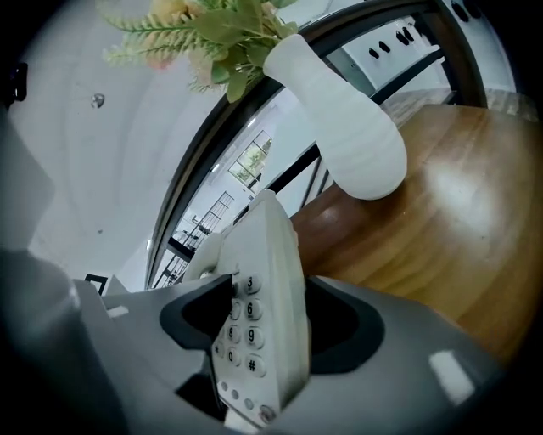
- how far the point at (367, 224) from the keypad seen at (247, 310)
Answer in a sentence.
- Measured point to point, the point at (367, 224) and the keypad seen at (247, 310) are 16.2 cm apart.
- Identify whichever of the point at (316, 188) and the keypad seen at (247, 310) lies farther from the camera. Answer in a sentence.
- For the point at (316, 188) versus the keypad seen at (247, 310), the deeper object is the point at (316, 188).
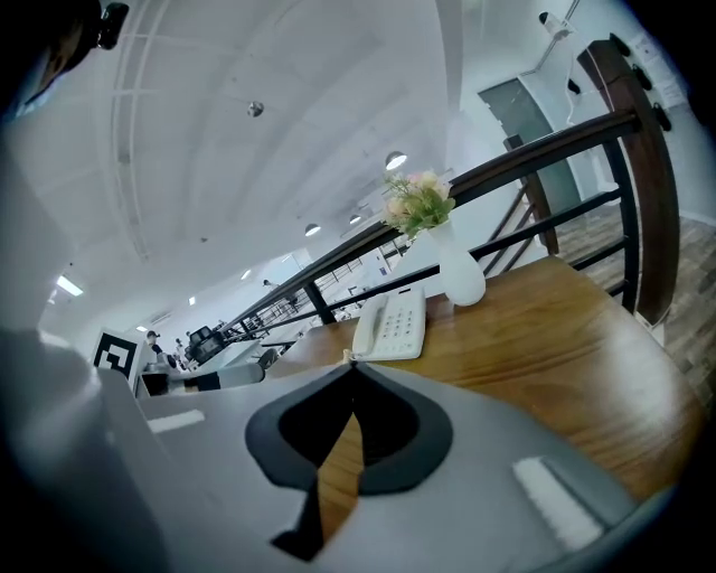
- how far the telephone seen at (391, 326) from the point at (422, 135)
Answer in a sentence.
- Measured point to point, the telephone seen at (391, 326) and the point at (422, 135) are 498.5 cm apart.
- Identify whichever of the telephone seen at (391, 326) and the point at (422, 135) lies farther from the camera. Answer in a sentence.
- For the telephone seen at (391, 326) versus the point at (422, 135), the deeper object is the point at (422, 135).
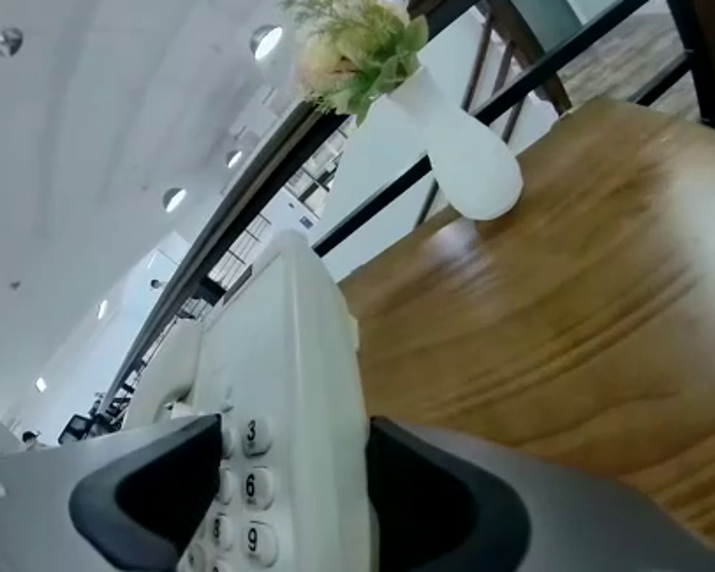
- how far the point at (353, 148) from the point at (282, 215)
Answer in a sentence.
- Measured point to point, the point at (353, 148) and the point at (282, 215) are 506.7 cm apart.
- Identify whichever of the point at (418, 166) and the point at (282, 215) lies farther from the camera. Answer in a sentence.
- For the point at (418, 166) versus the point at (282, 215), the deeper object is the point at (282, 215).
